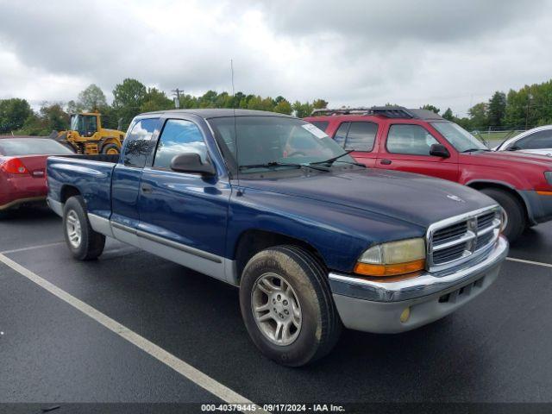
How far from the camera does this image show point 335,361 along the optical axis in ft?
10.3

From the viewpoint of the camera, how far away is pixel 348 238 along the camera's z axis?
2637 mm

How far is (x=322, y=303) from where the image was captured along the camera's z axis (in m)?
2.77

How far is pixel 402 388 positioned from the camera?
9.30 feet

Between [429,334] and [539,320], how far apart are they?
40.8 inches

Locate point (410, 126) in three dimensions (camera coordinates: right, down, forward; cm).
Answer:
(210, -125, 694)

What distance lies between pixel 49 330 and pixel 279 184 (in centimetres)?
223

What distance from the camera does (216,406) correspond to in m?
2.64

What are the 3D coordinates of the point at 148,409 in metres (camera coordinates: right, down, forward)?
(-0.75, 1.19, 2.62)

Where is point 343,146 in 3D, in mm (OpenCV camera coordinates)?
(1125, -1010, 7410)

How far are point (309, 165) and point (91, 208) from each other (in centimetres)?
268

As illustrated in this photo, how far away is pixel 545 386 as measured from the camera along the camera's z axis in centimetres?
281

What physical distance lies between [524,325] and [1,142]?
9044 millimetres

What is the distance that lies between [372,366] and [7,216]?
8036mm

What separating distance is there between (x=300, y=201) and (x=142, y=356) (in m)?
1.60

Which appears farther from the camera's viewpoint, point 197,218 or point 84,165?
point 84,165

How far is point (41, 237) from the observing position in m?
6.88

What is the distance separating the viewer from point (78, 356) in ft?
10.5

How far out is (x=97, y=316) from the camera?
3906 millimetres

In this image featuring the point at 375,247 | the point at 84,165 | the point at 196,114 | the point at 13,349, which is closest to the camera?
the point at 375,247

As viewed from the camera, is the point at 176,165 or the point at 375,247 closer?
the point at 375,247

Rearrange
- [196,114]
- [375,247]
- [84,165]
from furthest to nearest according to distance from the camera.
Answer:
[84,165] → [196,114] → [375,247]
